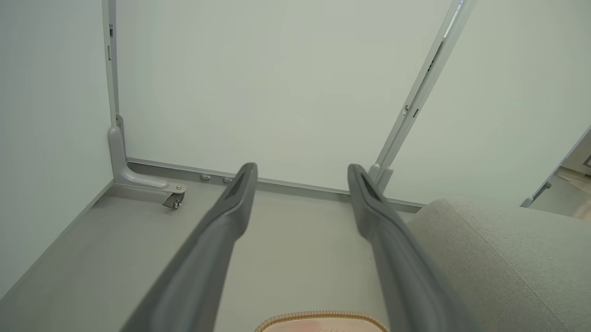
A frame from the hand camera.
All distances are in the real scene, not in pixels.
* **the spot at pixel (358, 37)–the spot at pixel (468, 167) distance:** 0.794 meters.
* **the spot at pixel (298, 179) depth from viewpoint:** 0.943 meters.
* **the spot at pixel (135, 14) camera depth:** 0.593 meters.
